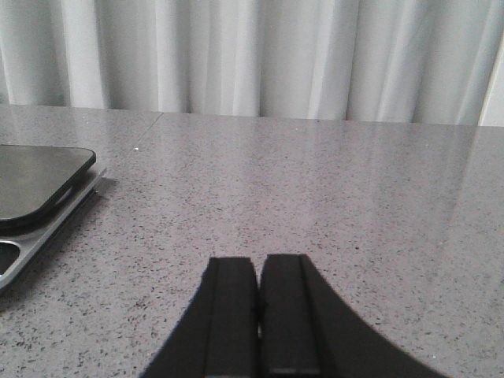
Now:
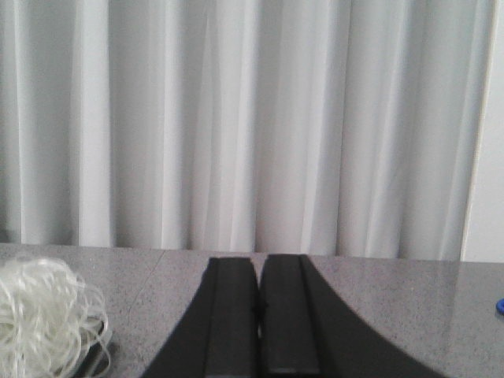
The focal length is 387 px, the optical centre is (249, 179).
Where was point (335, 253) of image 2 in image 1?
[345, 116]
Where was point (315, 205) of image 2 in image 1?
[326, 63]
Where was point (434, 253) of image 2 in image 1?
[450, 119]
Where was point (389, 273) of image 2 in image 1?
[402, 133]
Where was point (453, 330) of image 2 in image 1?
[470, 175]
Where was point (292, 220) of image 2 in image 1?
[300, 82]
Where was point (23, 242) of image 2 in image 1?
[11, 102]
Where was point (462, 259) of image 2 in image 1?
[481, 122]
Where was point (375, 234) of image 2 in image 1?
[389, 96]
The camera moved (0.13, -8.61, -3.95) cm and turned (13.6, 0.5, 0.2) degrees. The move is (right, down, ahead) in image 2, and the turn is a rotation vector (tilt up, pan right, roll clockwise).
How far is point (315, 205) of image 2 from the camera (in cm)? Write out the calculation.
Match in image 1: (326, 63)
Lens distortion: small
With the camera's turn undone = (326, 63) rotated by (-13.6, -0.5, -0.2) degrees = (319, 158)
Parallax in y = 158 - 205 = -47 px
Pixels from centre = 158 - 179 = -21 px
Depth = (focal length · move down - pixels from centre · move ahead) / parallax = (387 · (-8.61) - (-21) · (-3.95)) / (-47) = (-3332.07 - 82.95) / (-47) = -3415.02 / (-47) = 72.7 cm
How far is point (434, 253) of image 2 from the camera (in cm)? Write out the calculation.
Match in image 1: (450, 119)
Lens distortion: small
With the camera's turn undone = (450, 119) rotated by (-13.6, -0.5, -0.2) degrees = (444, 211)
Parallax in y = 211 - 253 = -42 px
Pixels from centre = 211 - 179 = 32 px
Depth = (focal length · move down - pixels from centre · move ahead) / parallax = (387 · (-8.61) - 32 · (-3.95)) / (-42) = (-3332.07 - (-126.4)) / (-42) = -3205.67 / (-42) = 76.3 cm
